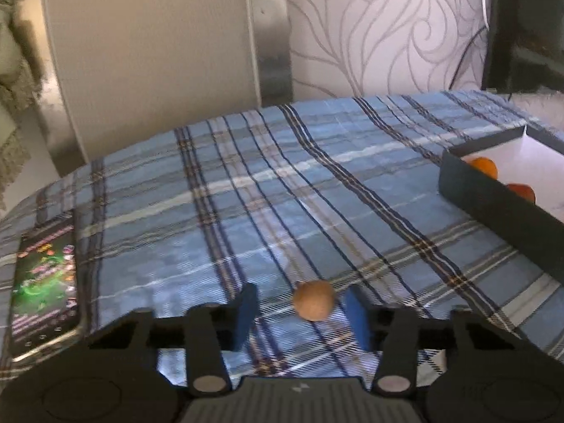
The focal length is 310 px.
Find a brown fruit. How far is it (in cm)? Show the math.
Pixel: (313, 300)
Edge pixels: (292, 300), (335, 300)
Span in pixels = 335 - 292 = 43 px
Actual span ≈ 2.3 cm
Depth = focal length × actual span / span in pixels = 310 × 2.3 / 43 = 16.6 cm
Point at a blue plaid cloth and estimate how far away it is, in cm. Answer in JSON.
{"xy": [276, 198], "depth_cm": 26.8}
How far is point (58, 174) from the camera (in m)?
0.373
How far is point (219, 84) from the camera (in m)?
0.424
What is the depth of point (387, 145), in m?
0.340
